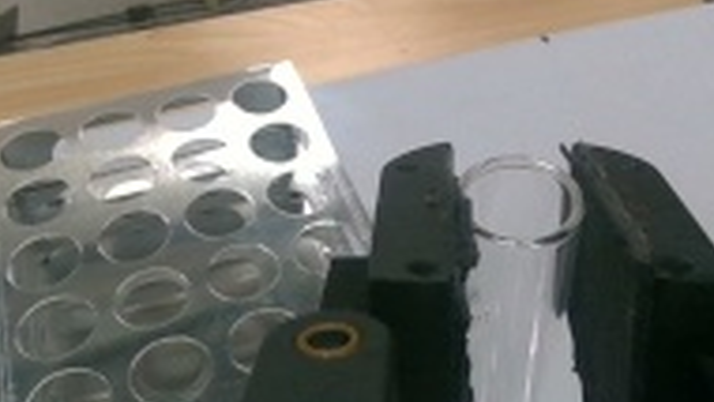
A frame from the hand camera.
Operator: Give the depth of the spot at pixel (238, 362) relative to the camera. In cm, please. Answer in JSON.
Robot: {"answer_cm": 19.9}
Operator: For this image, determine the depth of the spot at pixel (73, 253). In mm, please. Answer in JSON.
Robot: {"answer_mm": 225}
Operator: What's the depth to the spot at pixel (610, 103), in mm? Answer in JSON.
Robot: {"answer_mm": 379}
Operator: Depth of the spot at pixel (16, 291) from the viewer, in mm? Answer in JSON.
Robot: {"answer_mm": 217}
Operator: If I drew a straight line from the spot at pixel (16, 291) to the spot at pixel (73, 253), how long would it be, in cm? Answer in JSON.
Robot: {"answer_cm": 1.7}
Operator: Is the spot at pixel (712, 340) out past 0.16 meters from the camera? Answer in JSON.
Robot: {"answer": false}
